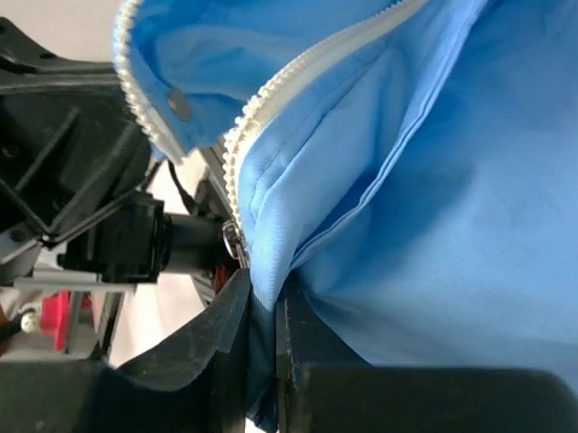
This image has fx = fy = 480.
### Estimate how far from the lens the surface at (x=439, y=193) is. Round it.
16 centimeters.

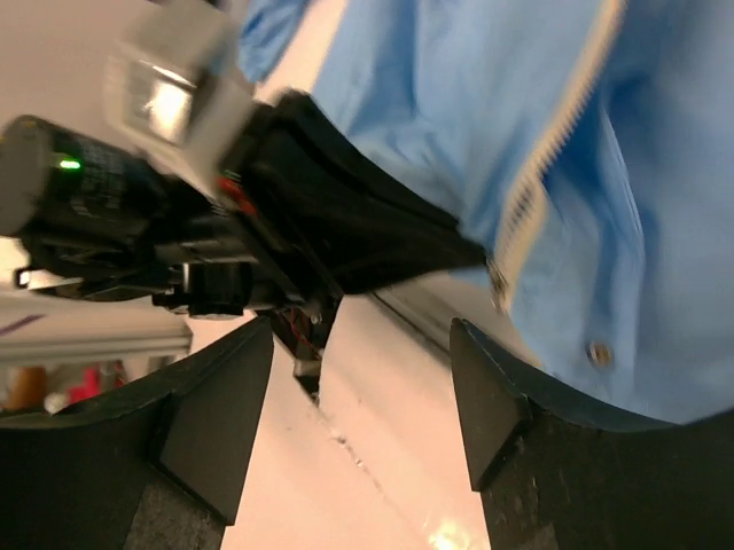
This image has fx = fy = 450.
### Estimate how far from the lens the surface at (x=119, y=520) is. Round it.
7 centimeters.

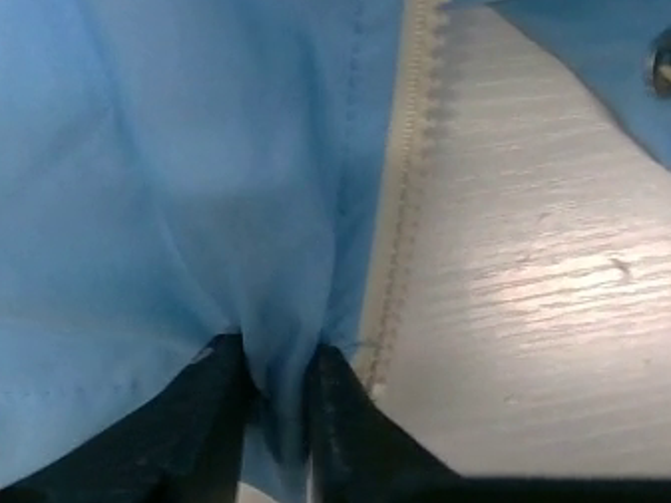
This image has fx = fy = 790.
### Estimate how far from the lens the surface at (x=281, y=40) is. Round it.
13 centimeters.

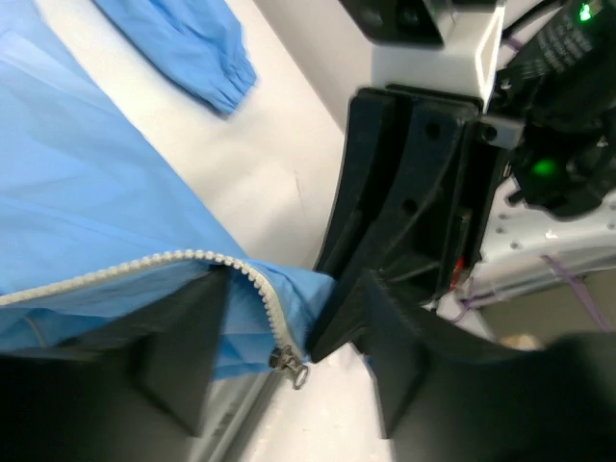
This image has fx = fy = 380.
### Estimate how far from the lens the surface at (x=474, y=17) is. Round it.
15 centimeters.

